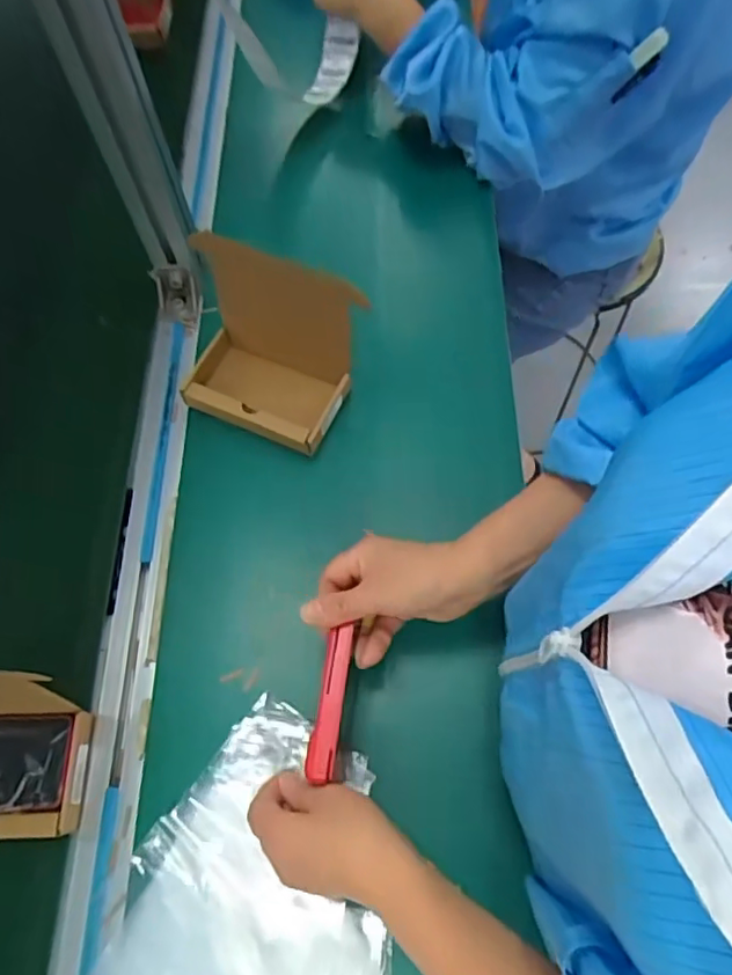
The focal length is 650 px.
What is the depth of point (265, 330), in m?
0.503
